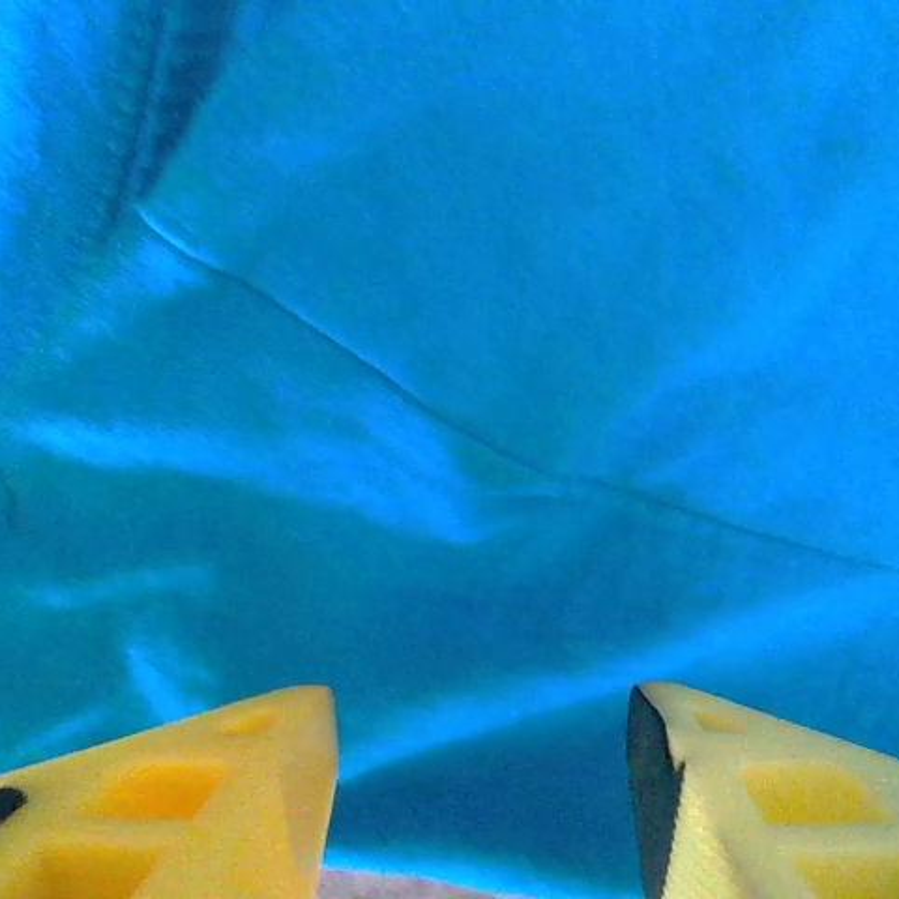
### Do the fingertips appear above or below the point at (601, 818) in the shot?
above

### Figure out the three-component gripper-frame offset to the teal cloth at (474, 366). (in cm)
0.1 centimetres to the left, 4.0 centimetres up, 2.3 centimetres forward

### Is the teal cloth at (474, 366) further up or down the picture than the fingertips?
up

